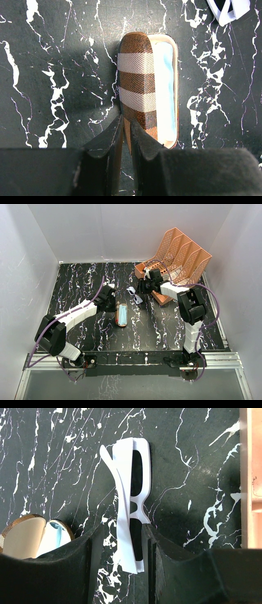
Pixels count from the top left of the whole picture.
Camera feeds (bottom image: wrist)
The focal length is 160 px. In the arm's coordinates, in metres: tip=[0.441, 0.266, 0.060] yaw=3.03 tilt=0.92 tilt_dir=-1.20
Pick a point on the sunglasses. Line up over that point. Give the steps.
Sunglasses: at (123, 502)
Spot straight below the gripper: (131, 522)
Offset right in the picture ≈ -0.007 m
Offset up in the picture ≈ 0.021 m
Picture right, in the arm's axes = (cos(yaw), sin(yaw)) = (cos(3.03), sin(3.03)) = (-0.994, 0.111)
Picture up, in the arm's axes = (-sin(yaw), cos(yaw)) = (-0.111, -0.994)
Move = offset right × picture right + offset up × picture up = -0.007 × (-0.994, 0.111) + 0.021 × (-0.111, -0.994) = (0.005, -0.022) m
Goal = tip + move = (0.441, 0.266) + (0.005, -0.022) = (0.446, 0.244) m
Length of the move = √(0.005² + (-0.022)²) = 0.023 m
Lined up already (within 0.02 m)? 0.023 ≥ 0.02, so no
